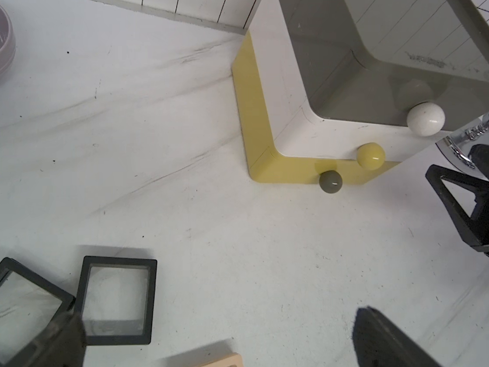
Question: From the middle of the image, which direction, left or right, should a sideways sweep go so that it reaches the border having never met the yellow knob at (369,153)?
Answer: left

Question: If you cut the picture in two and binned the half with the grey knob at (329,178), which half, left or right, did you bin?
Answer: right

Question: Starting from the middle of the photo, should the arm slide right or left to touch the yellow knob at (369,153)?
Answer: right

